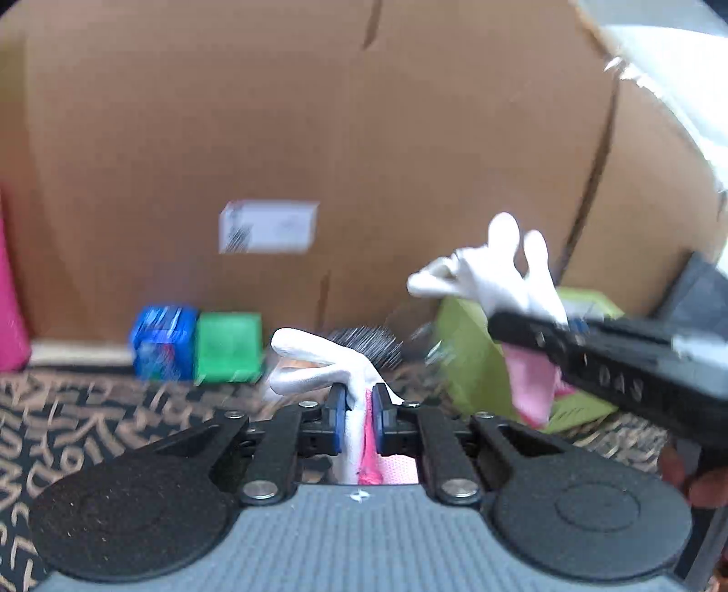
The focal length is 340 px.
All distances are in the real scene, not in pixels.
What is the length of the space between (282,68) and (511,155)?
24.2 centimetres

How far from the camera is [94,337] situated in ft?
0.909

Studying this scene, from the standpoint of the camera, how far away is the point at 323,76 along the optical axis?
0.747 feet

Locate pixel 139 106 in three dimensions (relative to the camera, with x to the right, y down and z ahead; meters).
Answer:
(-0.175, -0.159, 0.192)

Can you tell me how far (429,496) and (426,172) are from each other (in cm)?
29.5

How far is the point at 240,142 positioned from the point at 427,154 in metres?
0.166

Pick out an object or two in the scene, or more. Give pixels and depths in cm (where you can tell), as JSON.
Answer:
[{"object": "lime green box", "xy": [473, 364], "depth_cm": 30.3}, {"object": "steel scourer", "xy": [364, 344]}]

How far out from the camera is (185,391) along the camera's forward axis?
26.6 cm

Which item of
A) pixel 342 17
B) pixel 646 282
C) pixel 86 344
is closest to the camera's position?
pixel 342 17

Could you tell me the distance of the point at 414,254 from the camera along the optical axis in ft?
1.137

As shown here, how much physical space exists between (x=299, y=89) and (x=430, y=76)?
0.382 ft

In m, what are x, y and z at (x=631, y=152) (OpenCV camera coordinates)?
(0.399, -0.232, 0.349)

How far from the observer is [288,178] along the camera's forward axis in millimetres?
269

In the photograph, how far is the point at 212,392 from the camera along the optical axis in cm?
27.4

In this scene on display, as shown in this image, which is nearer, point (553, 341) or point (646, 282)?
point (553, 341)

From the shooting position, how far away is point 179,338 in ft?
0.879

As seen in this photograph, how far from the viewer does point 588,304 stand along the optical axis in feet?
1.457
